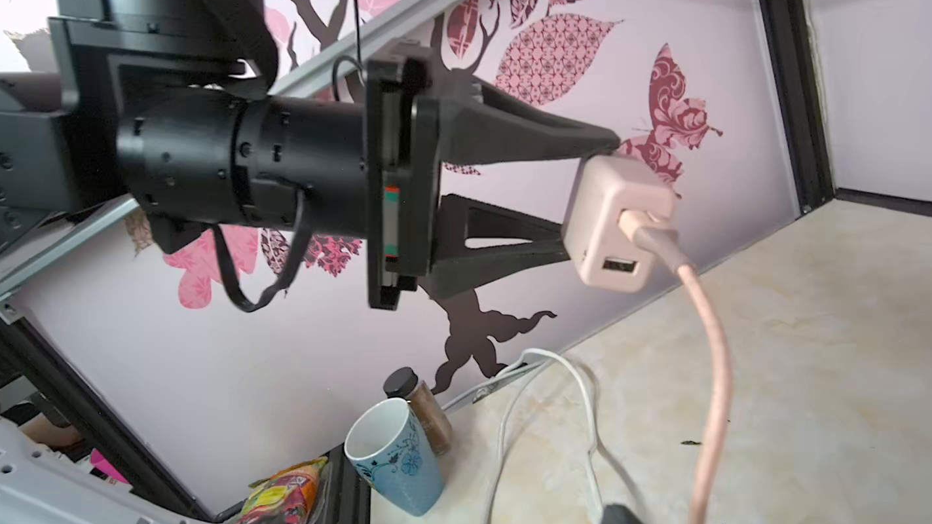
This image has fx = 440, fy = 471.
the cup near (x=386, y=454) - width (centimetres)	7.0
depth at the cup near (x=386, y=454) (centimetres)	44.3
dist the cup near (x=386, y=454) to the pink charger plug near (x=617, y=183) (centimetres)	35.9
